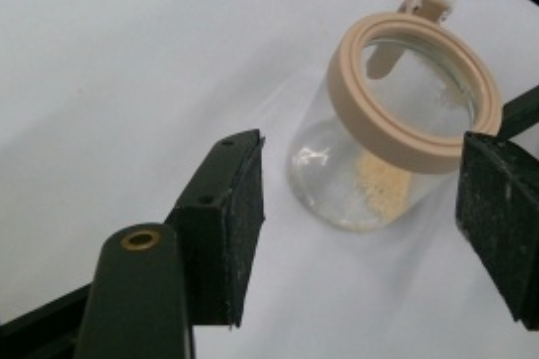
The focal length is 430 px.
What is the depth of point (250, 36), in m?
0.29
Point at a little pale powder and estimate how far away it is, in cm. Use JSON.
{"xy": [385, 179], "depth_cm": 19.4}
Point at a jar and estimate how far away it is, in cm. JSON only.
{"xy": [407, 94], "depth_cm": 21.1}
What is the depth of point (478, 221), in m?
0.09
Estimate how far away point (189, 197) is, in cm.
7.6
